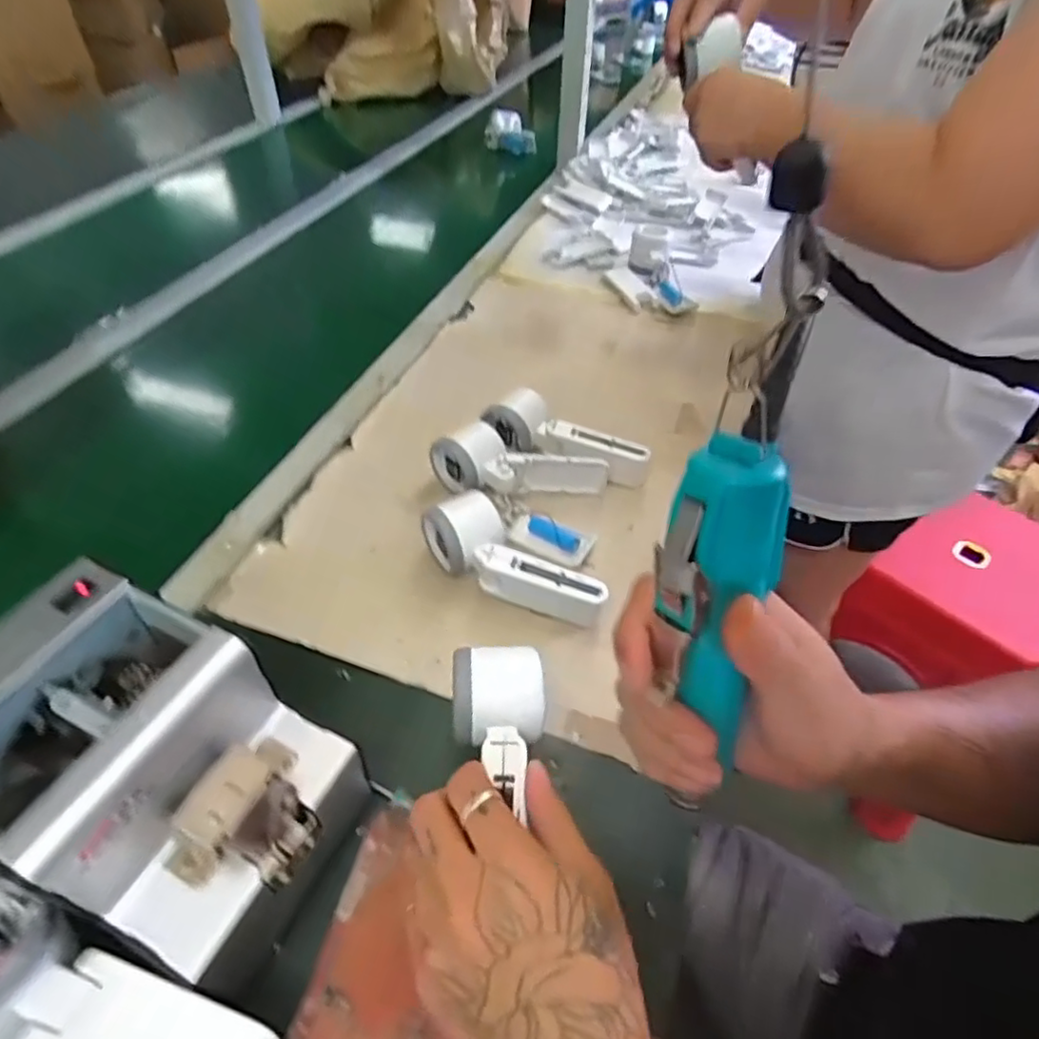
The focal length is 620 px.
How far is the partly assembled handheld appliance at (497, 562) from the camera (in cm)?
50.7
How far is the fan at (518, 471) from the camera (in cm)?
58.7
